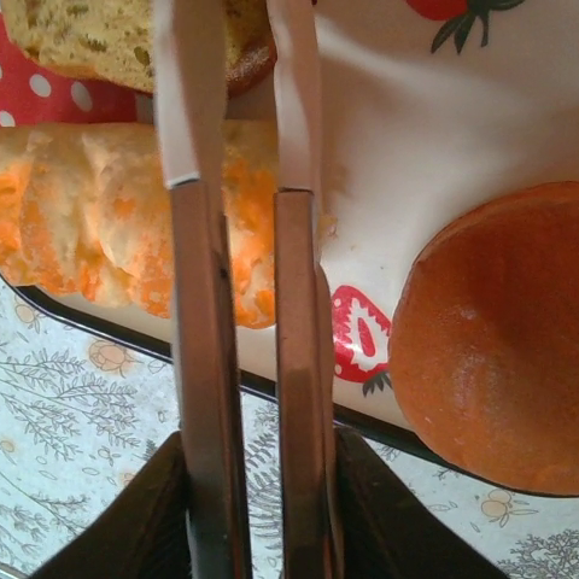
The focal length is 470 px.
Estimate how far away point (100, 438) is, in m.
0.24
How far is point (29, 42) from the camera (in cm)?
13.7
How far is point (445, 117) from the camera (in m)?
0.14
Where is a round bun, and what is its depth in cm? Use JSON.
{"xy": [513, 338], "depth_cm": 11.4}
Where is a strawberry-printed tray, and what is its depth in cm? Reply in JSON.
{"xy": [462, 103], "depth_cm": 13.6}
